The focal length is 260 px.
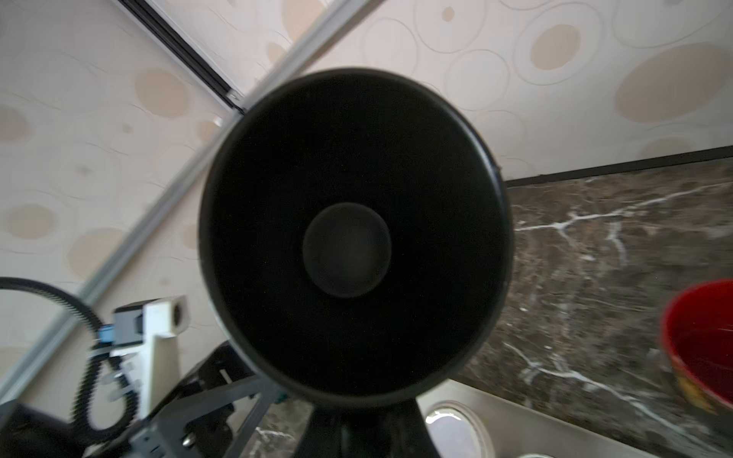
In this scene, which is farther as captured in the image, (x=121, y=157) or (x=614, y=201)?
(x=121, y=157)

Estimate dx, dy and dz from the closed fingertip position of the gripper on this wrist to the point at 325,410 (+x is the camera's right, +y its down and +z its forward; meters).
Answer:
(-0.009, -0.006, -0.029)

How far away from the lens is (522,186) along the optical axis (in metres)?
0.518

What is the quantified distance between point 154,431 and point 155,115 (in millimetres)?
646

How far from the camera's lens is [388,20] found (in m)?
0.414

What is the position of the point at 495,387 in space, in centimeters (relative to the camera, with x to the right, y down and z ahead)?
(18.6, 21.6, 36.7)

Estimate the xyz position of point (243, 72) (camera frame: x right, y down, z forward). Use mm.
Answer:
(-294, -347, 615)

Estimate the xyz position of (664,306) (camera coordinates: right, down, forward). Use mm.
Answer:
(361, 90, 309)

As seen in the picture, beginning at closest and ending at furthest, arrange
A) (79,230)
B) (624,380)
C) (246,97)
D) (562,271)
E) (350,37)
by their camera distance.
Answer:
(624,380) → (562,271) → (350,37) → (79,230) → (246,97)

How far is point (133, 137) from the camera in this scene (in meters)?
0.554

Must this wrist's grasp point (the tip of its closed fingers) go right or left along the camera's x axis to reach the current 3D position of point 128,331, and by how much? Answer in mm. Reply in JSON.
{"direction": "left", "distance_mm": 198}

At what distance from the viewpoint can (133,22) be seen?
56.2cm

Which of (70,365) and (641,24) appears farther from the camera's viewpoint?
(70,365)

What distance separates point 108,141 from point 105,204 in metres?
0.122

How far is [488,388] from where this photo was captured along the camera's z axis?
0.371m

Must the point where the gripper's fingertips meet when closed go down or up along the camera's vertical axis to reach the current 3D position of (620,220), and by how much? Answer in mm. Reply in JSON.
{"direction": "up", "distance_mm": 59}

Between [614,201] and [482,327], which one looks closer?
[482,327]

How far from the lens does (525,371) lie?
1.169 ft

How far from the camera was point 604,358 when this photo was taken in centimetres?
31.6

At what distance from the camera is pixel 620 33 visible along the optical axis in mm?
327

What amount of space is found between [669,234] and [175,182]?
2.922 ft

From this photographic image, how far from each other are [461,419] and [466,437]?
0.047 feet

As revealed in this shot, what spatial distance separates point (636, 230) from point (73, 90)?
3.261ft

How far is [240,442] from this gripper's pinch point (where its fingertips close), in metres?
0.165

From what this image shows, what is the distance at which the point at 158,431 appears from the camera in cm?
16.9

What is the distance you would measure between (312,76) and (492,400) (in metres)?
0.434

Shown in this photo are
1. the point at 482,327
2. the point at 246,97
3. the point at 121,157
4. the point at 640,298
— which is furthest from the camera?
the point at 246,97
